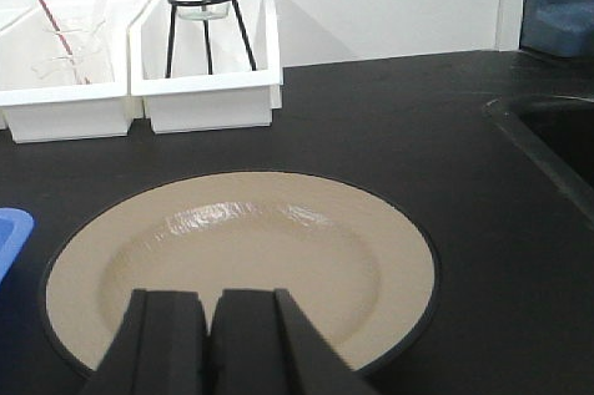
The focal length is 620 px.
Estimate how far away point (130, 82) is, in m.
0.640
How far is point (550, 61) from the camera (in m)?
0.725
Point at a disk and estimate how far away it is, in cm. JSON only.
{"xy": [237, 248], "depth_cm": 41.0}
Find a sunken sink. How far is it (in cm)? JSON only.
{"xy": [562, 142], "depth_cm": 56.2}
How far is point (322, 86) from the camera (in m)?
0.748
